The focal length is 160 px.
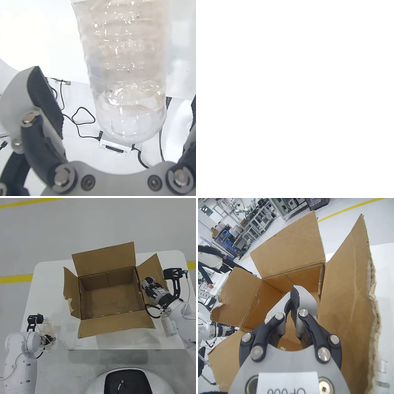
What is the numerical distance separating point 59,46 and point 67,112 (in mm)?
1089

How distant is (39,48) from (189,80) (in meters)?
0.17

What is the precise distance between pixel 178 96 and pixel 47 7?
16.5 cm

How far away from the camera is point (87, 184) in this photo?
0.06 m

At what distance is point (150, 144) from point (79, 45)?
3.823 ft

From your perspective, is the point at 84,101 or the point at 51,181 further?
the point at 84,101

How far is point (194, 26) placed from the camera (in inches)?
4.58

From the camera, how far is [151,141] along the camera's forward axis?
1.16 m

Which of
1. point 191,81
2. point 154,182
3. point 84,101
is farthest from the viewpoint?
point 84,101

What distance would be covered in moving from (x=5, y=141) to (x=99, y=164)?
982 millimetres

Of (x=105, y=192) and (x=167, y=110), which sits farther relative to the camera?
(x=167, y=110)

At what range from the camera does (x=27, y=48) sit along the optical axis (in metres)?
0.18

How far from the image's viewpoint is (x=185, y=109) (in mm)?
532

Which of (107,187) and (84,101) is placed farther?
(84,101)

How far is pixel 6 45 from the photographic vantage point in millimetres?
193

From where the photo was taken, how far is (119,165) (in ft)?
4.55

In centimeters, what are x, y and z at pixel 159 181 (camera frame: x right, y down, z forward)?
(2.2, 3.0, 5.8)

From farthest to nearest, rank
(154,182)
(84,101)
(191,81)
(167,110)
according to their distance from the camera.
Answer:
(84,101), (167,110), (191,81), (154,182)

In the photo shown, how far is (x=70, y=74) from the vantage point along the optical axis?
0.19m

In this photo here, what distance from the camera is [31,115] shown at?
9.1 centimetres

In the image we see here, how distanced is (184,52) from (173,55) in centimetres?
1.1

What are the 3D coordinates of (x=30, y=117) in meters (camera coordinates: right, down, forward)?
(-0.035, 0.010, 0.090)

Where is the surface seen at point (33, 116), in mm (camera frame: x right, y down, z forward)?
(-34, 9, 90)
